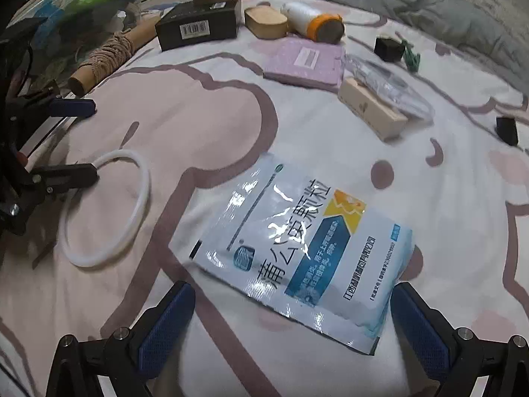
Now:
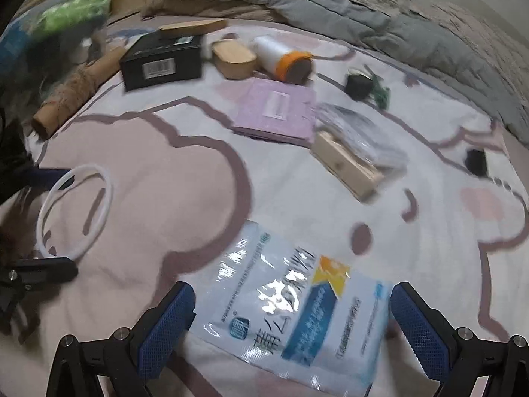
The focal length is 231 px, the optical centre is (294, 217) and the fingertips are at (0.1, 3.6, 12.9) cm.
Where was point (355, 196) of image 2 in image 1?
[379, 136]
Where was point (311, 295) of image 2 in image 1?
[322, 227]
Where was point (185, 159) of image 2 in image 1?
[216, 98]
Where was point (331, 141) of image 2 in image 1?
[356, 85]
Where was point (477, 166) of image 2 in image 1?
[507, 133]
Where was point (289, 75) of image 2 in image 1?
[320, 33]
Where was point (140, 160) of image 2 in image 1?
[174, 99]
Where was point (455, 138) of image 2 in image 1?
[486, 106]
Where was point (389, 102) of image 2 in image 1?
[419, 65]
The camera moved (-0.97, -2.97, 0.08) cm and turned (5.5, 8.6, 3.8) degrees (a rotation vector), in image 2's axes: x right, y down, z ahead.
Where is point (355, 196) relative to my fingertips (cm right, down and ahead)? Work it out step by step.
In image 1: (379, 136)
Lens distortion: too large to triangulate
Depth: about 15.5 cm
Right of the camera = (x - centre x) * depth / focal length = (355 - 294) * 15.5 / 231 = 4.1 cm
Down from the camera = (y - centre y) * depth / focal length = (196 - 217) * 15.5 / 231 = -1.4 cm
From the fingertips = (right, down, depth) - fingertips = (4.1, -1.4, 15.5) - (0.1, 3.6, 12.9) = (4.0, -5.0, 2.6) cm
Is that point where the fingertips would close? no
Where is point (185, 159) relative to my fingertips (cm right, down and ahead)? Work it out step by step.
In image 1: (216, 98)
Lens distortion: too large to triangulate
Depth: about 14.5 cm
Right of the camera: about -7.6 cm
Down from the camera: about -4.0 cm
From the fingertips = (right, down, depth) - fingertips = (-7.6, -4.0, 14.5) - (0.1, 3.6, 12.9) = (-7.7, -7.6, 1.6) cm
Is that point where the fingertips would close? no
